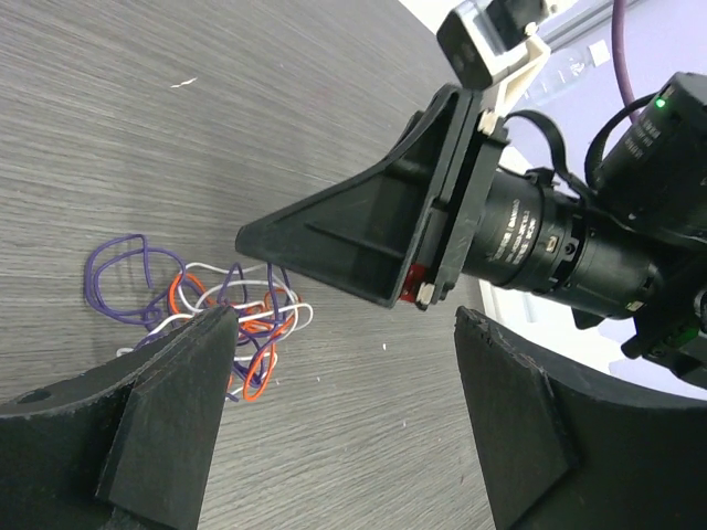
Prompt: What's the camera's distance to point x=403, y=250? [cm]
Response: 19.6 centimeters

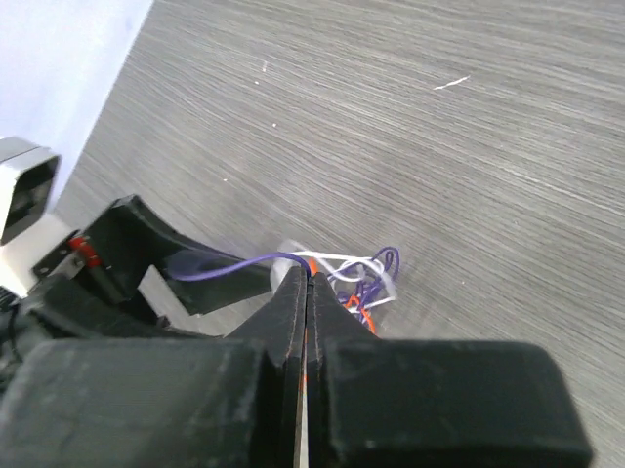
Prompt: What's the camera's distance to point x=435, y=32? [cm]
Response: 29.2 centimeters

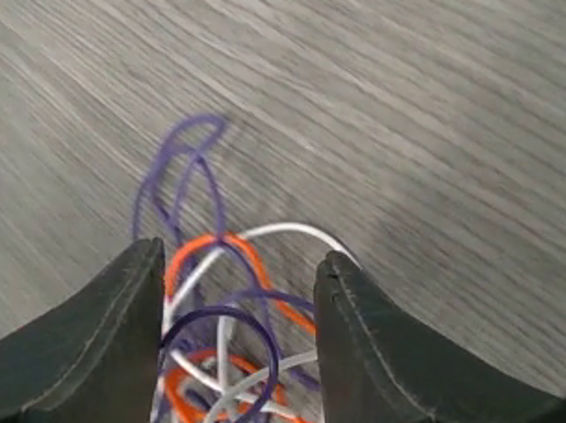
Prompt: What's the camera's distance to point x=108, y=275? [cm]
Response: 12.2 centimeters

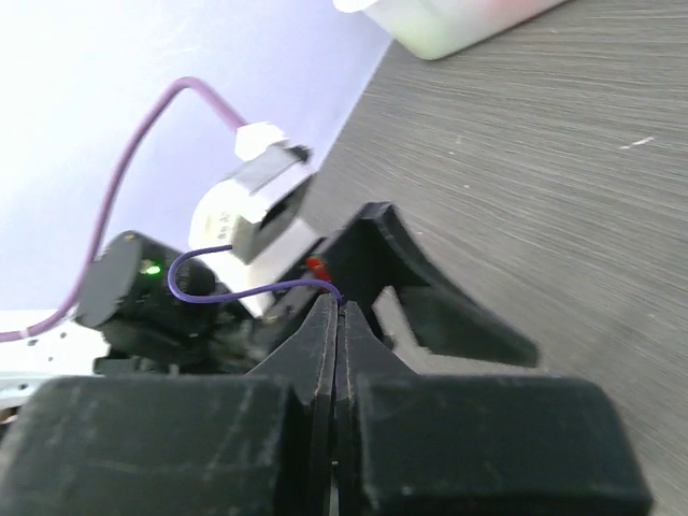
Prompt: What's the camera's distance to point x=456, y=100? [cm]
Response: 51.2 centimeters

